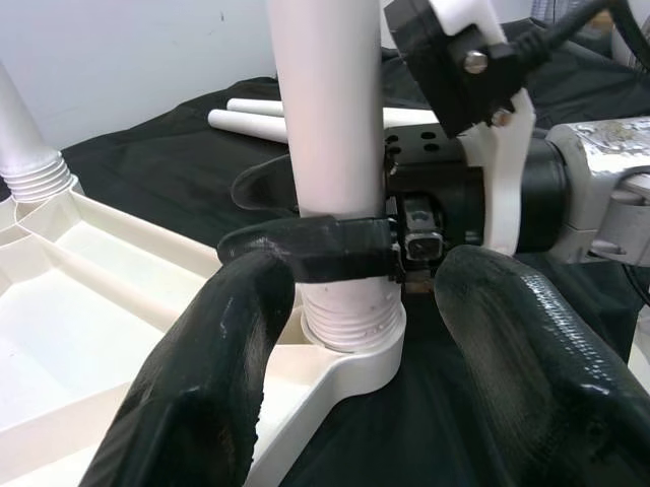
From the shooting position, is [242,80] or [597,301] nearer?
[597,301]

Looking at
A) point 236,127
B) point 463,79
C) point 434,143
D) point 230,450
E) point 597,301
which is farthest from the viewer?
point 236,127

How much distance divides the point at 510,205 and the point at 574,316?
96 millimetres

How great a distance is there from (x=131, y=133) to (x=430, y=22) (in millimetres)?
571

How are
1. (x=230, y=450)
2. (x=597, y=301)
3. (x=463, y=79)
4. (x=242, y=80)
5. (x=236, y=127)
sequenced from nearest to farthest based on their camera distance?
1. (x=230, y=450)
2. (x=463, y=79)
3. (x=597, y=301)
4. (x=236, y=127)
5. (x=242, y=80)

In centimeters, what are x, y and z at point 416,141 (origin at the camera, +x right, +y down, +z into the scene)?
(3.6, -4.1, 17.3)

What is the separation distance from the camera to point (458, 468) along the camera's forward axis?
20.3cm

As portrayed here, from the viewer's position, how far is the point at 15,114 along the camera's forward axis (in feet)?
1.05

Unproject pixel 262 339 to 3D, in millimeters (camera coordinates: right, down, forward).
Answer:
(-13, 19, 78)

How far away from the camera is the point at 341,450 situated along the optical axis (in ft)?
0.70

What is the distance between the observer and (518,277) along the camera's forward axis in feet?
0.24

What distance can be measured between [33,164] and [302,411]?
29.8 cm

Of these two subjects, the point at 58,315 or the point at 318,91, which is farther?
the point at 58,315

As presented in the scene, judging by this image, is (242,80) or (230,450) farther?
(242,80)

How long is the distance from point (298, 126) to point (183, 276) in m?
0.19

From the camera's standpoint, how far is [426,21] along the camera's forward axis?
0.12 metres

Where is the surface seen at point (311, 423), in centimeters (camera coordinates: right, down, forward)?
(-1.0, 9.3, 20.9)

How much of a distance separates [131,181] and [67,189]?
124 mm

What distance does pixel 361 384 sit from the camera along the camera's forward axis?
0.744 ft

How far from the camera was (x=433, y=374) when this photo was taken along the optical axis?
246mm

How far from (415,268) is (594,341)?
0.344ft

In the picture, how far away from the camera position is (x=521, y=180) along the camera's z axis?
160 mm

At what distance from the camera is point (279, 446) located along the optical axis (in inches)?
7.49
